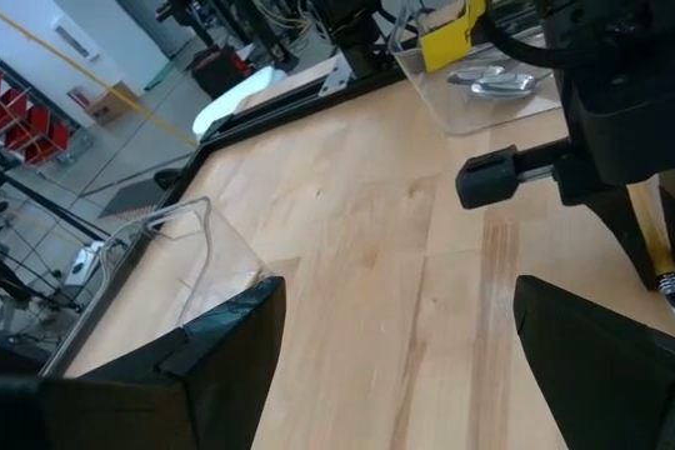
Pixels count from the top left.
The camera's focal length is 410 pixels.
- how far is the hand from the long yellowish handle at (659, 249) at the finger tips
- About 19 cm
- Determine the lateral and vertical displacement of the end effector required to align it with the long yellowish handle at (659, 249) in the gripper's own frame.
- Right 16 cm and down 3 cm
